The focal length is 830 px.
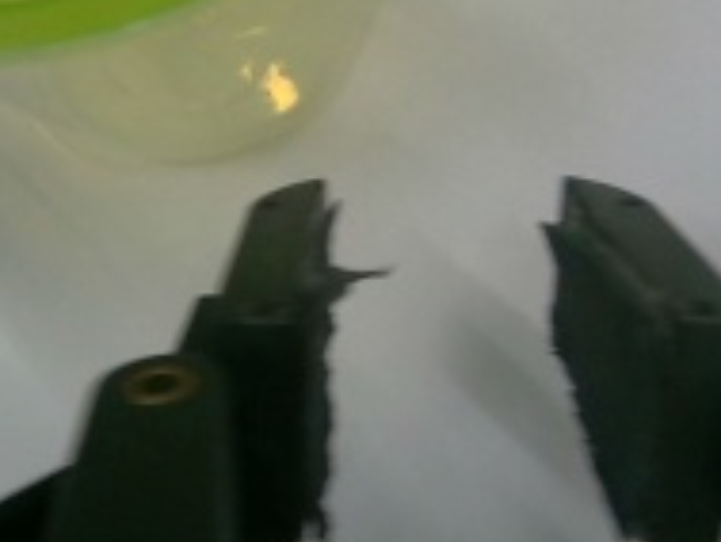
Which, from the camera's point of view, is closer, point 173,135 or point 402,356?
point 402,356

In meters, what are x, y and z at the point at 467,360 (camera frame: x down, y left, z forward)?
(0.014, -0.017, 0.136)

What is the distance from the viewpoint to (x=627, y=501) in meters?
0.08

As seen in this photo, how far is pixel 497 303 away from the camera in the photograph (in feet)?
0.45

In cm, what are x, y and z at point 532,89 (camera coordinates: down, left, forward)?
(-3.3, -3.2, 15.0)

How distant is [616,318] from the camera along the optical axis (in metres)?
0.08

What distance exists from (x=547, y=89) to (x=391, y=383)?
0.06 meters

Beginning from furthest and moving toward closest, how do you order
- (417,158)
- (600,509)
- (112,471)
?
(417,158)
(600,509)
(112,471)

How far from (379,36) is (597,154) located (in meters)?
0.05

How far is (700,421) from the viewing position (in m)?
0.07

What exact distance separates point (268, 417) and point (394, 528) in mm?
63

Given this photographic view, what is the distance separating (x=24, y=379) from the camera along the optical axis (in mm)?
150

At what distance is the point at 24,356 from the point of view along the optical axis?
152 millimetres

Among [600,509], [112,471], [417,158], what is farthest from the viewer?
[417,158]

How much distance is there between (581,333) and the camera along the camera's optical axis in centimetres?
9.0

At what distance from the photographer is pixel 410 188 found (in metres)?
0.15

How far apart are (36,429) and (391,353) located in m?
0.06

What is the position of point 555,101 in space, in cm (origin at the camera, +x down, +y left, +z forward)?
(-3.1, -3.5, 14.8)

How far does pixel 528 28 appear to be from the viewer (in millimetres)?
154

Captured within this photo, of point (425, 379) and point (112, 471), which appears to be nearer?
point (112, 471)

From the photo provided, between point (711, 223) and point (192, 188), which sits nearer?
point (711, 223)

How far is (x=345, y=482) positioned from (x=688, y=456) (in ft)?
0.23
